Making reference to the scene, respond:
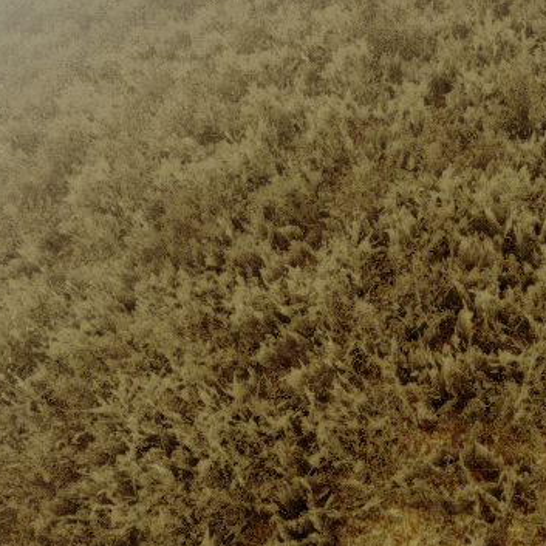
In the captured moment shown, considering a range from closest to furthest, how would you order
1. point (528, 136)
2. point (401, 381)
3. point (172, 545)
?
point (172, 545) < point (401, 381) < point (528, 136)

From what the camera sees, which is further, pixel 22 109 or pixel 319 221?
pixel 22 109

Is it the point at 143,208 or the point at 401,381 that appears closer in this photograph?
the point at 401,381

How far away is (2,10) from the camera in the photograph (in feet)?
40.7

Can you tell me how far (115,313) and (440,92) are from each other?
12.3 ft

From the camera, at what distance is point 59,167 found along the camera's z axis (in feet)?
20.7

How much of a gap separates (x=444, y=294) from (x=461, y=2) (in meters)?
3.78

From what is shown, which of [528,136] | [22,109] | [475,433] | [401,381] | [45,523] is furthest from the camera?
[22,109]

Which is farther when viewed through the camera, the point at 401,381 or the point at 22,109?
the point at 22,109

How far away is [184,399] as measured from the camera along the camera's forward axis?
10.9 feet

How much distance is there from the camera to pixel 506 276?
3.21 m

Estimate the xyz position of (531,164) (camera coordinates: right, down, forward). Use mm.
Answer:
(2022, -849, 3586)

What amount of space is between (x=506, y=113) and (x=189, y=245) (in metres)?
3.13

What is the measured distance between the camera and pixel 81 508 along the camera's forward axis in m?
3.68

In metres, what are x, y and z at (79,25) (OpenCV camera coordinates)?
(-3.69, -4.83, 9.58)

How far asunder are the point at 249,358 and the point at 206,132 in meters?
3.30

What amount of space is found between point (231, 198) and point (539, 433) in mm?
3035

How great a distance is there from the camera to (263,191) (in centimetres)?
457

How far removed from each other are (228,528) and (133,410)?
1.06 metres

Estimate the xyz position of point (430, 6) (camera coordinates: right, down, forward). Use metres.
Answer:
(1.90, -3.20, 5.44)

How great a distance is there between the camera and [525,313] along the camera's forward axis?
2.80 meters

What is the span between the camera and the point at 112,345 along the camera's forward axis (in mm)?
3916

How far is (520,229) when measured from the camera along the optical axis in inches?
128
